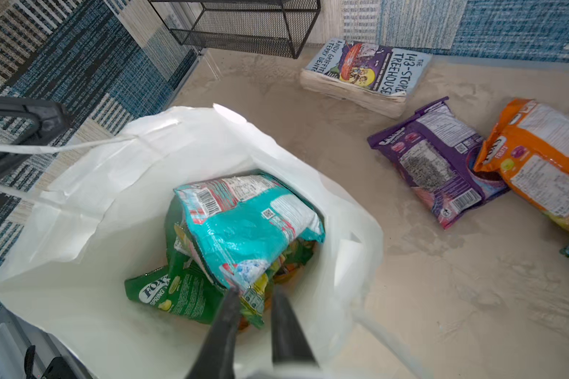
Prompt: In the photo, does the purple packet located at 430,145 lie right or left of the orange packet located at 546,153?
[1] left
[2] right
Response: 1

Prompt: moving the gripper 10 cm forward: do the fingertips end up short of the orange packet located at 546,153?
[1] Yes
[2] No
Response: 1

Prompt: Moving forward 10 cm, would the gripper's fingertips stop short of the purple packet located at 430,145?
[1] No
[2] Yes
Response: 2

